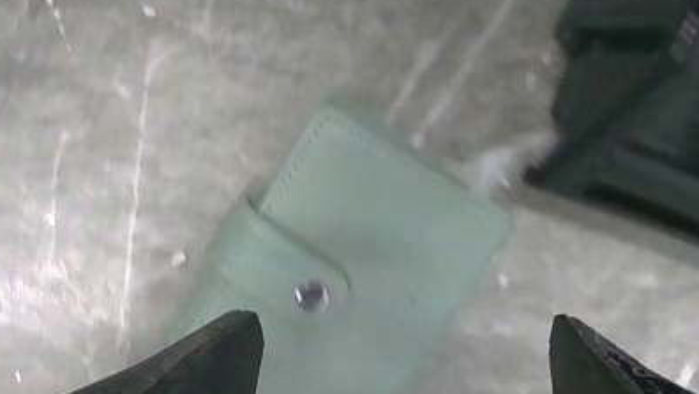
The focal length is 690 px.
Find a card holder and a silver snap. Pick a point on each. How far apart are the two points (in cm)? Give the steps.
Card holder: at (364, 246), depth ≈ 23.6 cm
Silver snap: at (313, 295), depth ≈ 23.7 cm
Offset in the image plane ≈ 2.4 cm
Depth offset = 23.7 - 23.6 = 0.1 cm
Total distance = √(offset in the image plane² + depth offset²) = √(2.4² + 0.1²) = 2.4 cm
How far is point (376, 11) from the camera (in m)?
0.215
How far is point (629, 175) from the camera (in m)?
0.204
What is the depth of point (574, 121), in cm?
19.9
